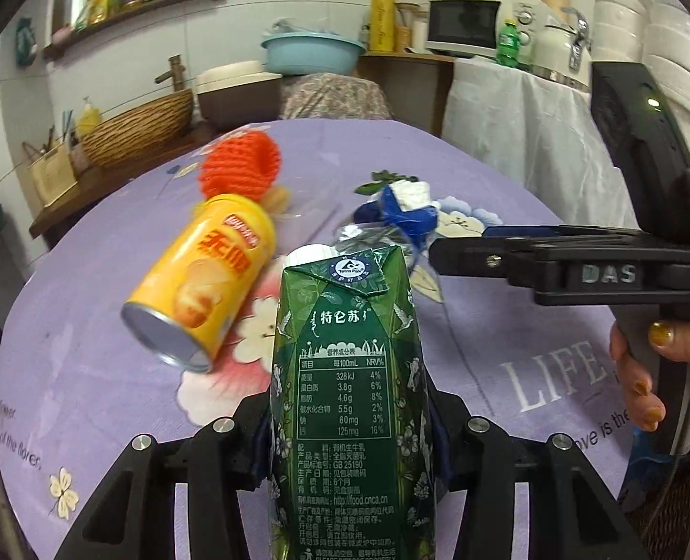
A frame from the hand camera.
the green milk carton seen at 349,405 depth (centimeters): 7.0
